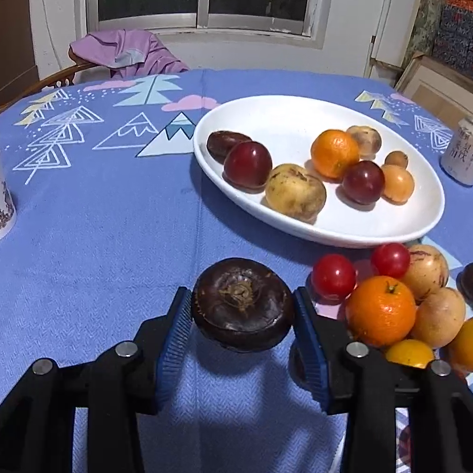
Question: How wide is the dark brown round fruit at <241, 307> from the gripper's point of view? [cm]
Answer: 4.1

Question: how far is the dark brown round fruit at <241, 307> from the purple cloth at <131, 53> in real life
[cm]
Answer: 102.4

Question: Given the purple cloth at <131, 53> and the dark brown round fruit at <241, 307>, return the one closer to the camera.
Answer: dark brown round fruit

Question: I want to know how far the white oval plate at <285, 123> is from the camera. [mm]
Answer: 343

